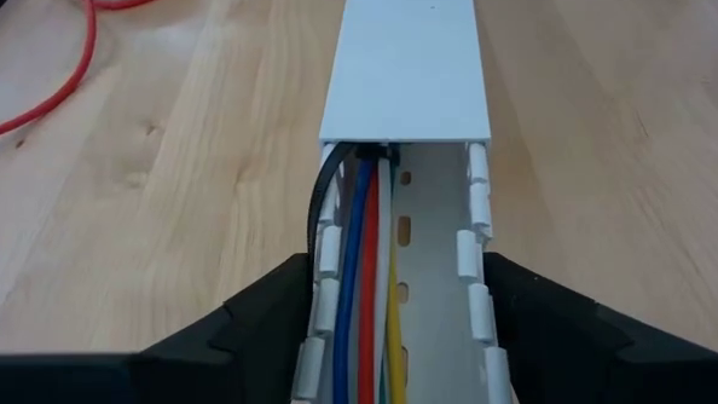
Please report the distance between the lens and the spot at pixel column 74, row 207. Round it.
The range from the camera to the spot at pixel column 74, row 207 is 0.18 m.

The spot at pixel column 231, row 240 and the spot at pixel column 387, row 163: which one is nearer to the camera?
Between the spot at pixel column 387, row 163 and the spot at pixel column 231, row 240, the nearer to the camera turns out to be the spot at pixel column 387, row 163.

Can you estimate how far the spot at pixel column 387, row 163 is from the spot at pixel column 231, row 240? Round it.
The real-world distance between the spot at pixel column 231, row 240 and the spot at pixel column 387, row 163 is approximately 0.08 m.

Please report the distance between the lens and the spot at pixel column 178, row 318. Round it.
The spot at pixel column 178, row 318 lies at roughly 0.14 m from the camera.

